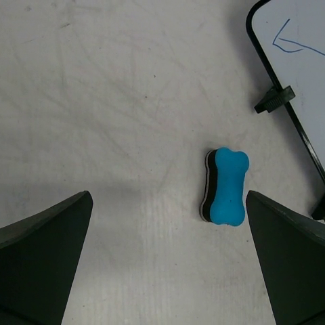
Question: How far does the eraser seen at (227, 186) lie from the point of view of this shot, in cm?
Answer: Roughly 24.4 cm

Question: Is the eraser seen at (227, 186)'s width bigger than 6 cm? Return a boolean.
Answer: False

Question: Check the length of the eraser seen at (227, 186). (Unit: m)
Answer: Roughly 0.070 m

